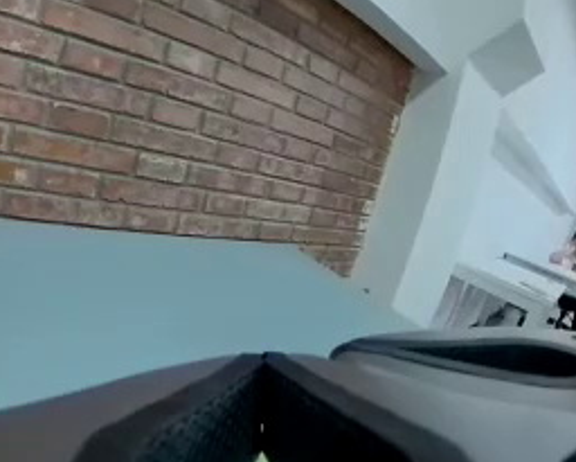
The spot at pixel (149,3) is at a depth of 52.2 cm.
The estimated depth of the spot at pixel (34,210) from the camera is 53.2 cm.
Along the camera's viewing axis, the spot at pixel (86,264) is 48.3 cm out.
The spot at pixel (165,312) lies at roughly 44.5 cm from the camera.
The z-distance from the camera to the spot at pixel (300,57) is 77.6 cm.
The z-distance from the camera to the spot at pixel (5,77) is 42.2 cm.
